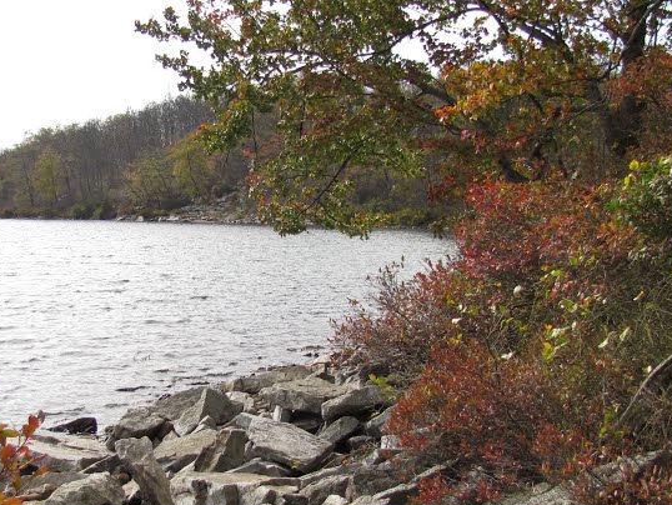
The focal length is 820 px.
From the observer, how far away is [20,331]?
2212cm

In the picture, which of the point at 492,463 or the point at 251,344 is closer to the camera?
the point at 492,463

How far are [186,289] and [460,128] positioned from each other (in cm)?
1829

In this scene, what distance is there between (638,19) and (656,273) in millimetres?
7353

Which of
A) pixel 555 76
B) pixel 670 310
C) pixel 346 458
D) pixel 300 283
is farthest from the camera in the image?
pixel 300 283

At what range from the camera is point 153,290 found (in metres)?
31.0

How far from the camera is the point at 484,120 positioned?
14.7m

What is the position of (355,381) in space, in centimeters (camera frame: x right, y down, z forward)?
(27, 184, 1170)

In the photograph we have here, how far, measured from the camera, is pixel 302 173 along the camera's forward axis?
15.4 meters

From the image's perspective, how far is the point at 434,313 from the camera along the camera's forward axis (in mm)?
10697

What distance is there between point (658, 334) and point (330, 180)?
32.5ft

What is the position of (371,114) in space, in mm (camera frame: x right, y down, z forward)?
(571, -2367, 14843)

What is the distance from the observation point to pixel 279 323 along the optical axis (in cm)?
2386

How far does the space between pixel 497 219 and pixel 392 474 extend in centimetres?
433

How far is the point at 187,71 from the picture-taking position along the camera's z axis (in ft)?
50.8

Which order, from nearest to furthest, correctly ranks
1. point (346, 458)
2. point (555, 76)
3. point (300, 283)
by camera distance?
point (346, 458)
point (555, 76)
point (300, 283)

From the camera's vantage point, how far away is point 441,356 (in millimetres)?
7625

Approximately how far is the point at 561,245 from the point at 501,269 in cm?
121

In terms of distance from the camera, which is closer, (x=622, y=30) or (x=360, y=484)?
(x=360, y=484)

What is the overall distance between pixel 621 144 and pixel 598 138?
1.32 metres

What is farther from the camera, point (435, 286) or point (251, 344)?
point (251, 344)

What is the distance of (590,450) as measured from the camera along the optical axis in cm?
497

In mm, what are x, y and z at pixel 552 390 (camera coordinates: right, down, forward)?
(1503, 981, 5964)
